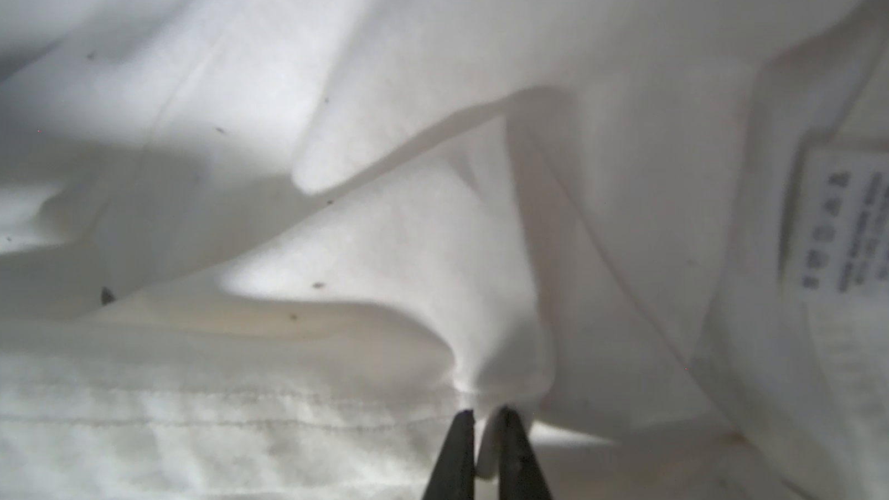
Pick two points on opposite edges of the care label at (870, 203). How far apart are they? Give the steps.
Physical size ≈ 2.7 cm
Edge pixels: (855, 296), (880, 150)
Size in the image = √((880 − 855)² + (296 − 150)²) = 148 px
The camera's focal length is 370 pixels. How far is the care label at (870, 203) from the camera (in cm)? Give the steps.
Distance = focal length × physical size ÷ size in the image = 370 × 2.7 ÷ 148 = 6.8 cm
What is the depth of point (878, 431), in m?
0.083
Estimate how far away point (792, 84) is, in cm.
7.1
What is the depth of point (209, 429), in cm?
8.7
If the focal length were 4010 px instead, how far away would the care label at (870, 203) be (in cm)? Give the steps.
Distance = focal length × physical size ÷ size in the image = 4010 × 2.7 ÷ 148 = 73.2 cm
